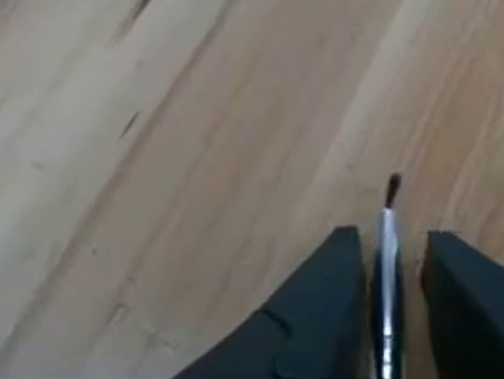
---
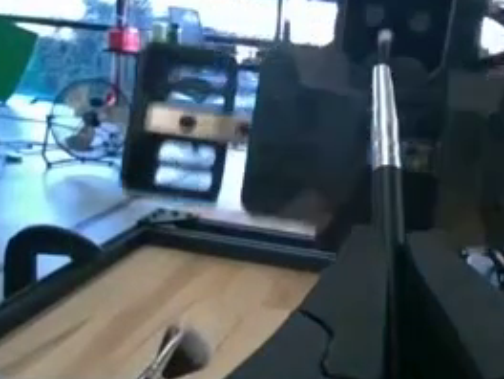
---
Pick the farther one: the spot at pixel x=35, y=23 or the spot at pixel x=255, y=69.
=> the spot at pixel x=35, y=23
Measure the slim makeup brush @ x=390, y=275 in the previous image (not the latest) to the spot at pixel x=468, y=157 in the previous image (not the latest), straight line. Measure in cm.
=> 2.0 cm
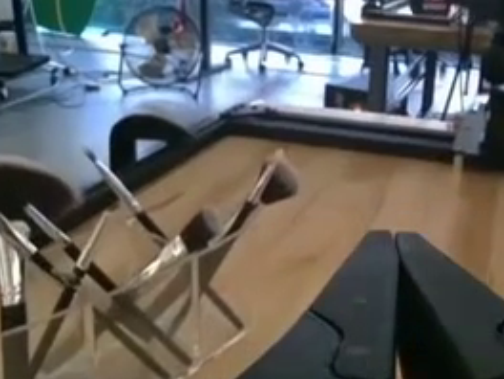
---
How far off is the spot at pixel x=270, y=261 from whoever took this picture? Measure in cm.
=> 51.8 cm
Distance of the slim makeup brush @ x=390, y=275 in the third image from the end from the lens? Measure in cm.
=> 8.2 cm
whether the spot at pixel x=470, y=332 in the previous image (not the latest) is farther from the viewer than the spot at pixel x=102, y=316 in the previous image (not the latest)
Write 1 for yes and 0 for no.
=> 0
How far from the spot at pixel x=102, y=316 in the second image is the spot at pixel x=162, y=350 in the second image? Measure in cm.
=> 29.3 cm
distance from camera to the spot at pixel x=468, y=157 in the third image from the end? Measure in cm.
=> 8.5 cm
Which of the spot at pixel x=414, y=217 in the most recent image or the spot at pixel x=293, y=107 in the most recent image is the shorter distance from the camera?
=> the spot at pixel x=414, y=217 in the most recent image
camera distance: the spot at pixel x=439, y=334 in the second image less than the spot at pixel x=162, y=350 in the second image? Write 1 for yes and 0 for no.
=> 1
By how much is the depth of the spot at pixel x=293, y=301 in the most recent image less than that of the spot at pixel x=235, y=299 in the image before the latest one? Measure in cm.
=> 19.6 cm
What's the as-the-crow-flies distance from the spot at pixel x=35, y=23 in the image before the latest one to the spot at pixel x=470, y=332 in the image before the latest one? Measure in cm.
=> 480.5 cm
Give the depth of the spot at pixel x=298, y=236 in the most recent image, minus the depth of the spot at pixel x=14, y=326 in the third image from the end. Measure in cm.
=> 47.4 cm
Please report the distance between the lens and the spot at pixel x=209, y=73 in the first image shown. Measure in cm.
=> 9.4 cm
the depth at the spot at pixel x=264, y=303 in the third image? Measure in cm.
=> 46.0 cm
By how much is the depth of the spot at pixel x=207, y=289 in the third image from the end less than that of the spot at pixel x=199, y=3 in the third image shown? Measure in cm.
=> 420.6 cm
